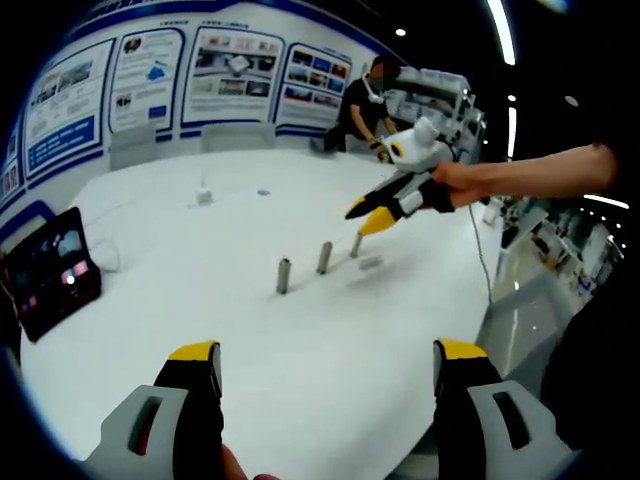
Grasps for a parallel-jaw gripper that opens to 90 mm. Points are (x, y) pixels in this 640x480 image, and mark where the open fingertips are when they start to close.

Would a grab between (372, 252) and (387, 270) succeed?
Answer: Yes

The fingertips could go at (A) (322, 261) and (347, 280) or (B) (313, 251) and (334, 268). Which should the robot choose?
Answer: B

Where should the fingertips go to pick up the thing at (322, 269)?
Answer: [[312, 260], [335, 259]]

